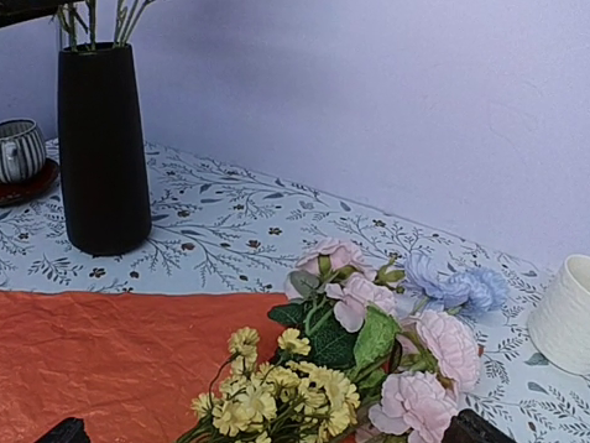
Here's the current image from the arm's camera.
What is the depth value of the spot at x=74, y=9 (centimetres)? 31.9 centimetres.
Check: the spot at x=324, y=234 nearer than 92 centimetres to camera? yes
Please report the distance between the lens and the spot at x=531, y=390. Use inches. Roughly 12.6 inches from the viewpoint.
